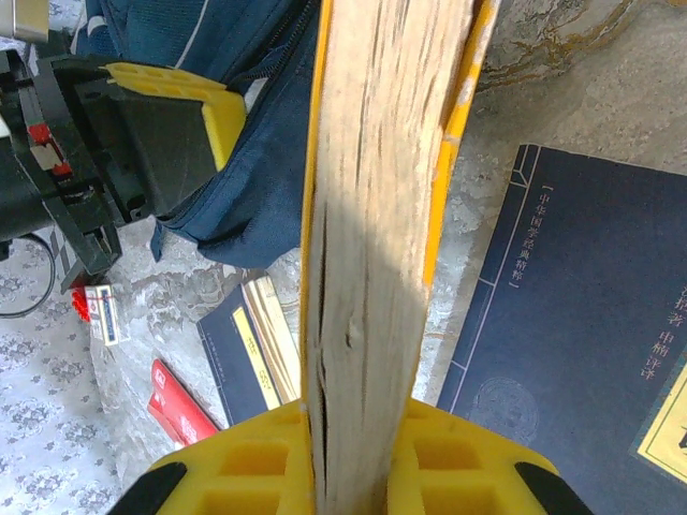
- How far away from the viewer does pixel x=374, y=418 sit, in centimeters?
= 6.0
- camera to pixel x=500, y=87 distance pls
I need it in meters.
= 0.197
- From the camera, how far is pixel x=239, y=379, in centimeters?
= 37.3
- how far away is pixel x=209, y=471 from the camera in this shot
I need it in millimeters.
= 63
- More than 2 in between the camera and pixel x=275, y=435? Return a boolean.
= True
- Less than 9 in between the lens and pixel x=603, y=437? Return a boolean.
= True
